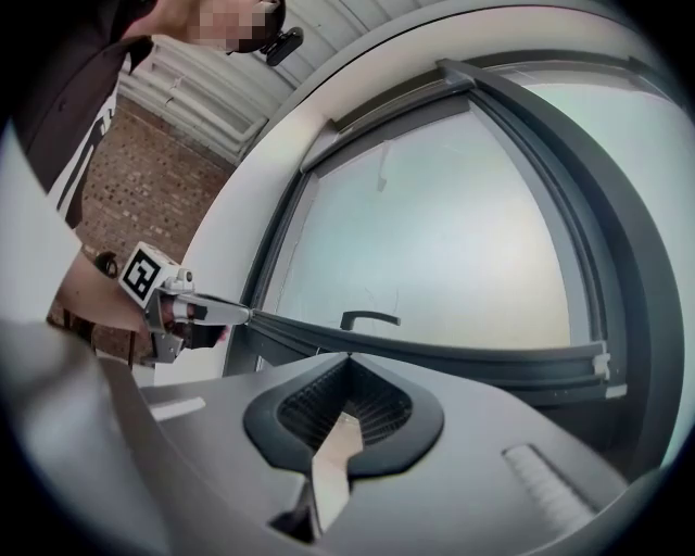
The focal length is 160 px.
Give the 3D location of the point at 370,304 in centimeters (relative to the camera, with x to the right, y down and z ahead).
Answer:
(4.4, 6.9, 33.9)

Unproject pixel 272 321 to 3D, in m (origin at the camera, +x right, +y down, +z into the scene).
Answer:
(-0.217, 0.140, 0.423)

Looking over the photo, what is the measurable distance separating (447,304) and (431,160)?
40.2 centimetres

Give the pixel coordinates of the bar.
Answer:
(434, 352)

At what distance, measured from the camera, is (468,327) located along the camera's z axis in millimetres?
214

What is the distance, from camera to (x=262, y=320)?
1.495ft

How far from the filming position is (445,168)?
34.7 centimetres

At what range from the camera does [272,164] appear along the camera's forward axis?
67.1 centimetres

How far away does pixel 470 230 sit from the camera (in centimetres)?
26.5

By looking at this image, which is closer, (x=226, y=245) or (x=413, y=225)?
(x=413, y=225)

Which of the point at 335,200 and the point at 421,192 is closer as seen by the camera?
the point at 421,192

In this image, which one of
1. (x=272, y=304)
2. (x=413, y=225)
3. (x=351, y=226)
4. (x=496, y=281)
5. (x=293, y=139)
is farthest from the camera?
(x=293, y=139)

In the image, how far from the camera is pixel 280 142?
2.312 feet

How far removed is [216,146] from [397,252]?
208.8 centimetres

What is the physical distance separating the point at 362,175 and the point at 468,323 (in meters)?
0.571

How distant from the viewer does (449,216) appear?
0.303 m

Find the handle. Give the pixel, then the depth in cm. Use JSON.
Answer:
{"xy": [366, 315], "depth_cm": 32.8}

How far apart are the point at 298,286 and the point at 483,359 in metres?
0.517

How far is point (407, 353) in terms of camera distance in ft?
0.672
